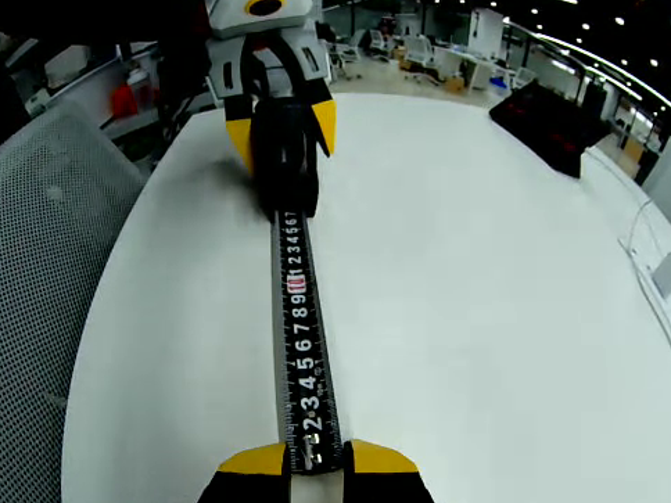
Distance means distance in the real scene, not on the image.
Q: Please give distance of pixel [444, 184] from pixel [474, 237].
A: 0.069 metres
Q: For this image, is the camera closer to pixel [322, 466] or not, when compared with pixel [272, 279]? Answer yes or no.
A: yes
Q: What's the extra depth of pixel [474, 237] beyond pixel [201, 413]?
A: 0.091 metres
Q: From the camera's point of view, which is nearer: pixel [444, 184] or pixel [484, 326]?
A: pixel [484, 326]
